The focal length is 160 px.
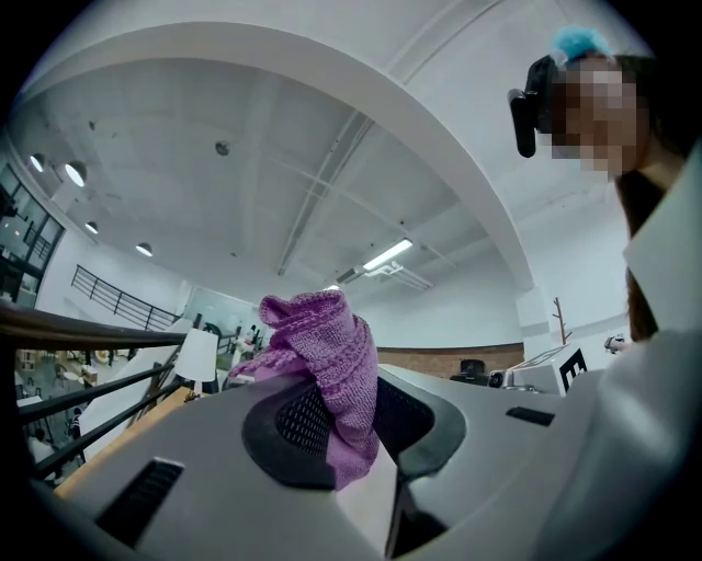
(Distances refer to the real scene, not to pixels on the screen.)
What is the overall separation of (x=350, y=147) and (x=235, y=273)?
556.6 cm

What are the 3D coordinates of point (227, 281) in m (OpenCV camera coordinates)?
(-4.313, -0.086, 5.080)

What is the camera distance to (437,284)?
140.71 inches

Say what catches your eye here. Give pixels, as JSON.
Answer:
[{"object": "cloth", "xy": [326, 352]}]

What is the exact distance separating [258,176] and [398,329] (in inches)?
184.33

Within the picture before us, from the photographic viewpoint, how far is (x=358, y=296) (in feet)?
20.851

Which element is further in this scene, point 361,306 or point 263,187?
point 361,306

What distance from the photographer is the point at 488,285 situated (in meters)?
2.537

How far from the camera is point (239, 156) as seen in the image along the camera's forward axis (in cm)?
207.5

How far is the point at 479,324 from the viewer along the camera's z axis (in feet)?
8.294

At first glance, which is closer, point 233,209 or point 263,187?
point 263,187

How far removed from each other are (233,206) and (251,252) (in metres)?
2.083

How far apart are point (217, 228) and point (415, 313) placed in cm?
595.3

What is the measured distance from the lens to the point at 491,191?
818mm

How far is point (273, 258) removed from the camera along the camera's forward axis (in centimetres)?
516.4

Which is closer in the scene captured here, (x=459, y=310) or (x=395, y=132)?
(x=395, y=132)

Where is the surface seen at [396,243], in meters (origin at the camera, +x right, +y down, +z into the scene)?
(0.782, -0.668, 2.682)

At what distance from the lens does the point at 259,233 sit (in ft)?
13.349
